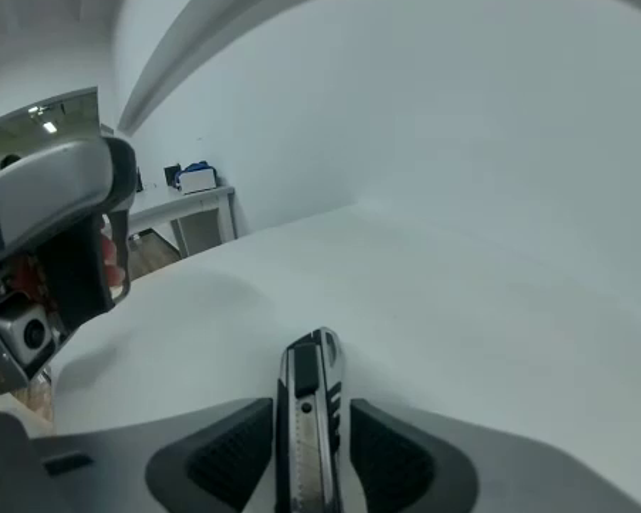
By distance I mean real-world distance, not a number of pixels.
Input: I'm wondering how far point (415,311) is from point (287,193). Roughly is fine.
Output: 598 mm
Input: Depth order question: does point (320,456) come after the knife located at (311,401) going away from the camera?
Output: nope
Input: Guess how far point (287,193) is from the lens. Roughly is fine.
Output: 698 mm
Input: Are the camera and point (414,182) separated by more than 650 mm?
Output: nope
